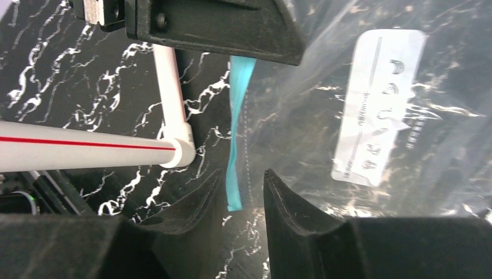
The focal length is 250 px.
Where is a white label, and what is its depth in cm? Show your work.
Location: (388, 49)
Edges: (346, 99), (405, 110)
Apparent size = √((405 - 346)² + (110 - 99)²) = 60 px
Real size ≈ 6.1 cm
Depth = focal length × real size / apparent size = 250 × 6.1 / 60 = 25.4 cm
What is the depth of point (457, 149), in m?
0.250
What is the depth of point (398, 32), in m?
0.269
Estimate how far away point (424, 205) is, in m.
0.254
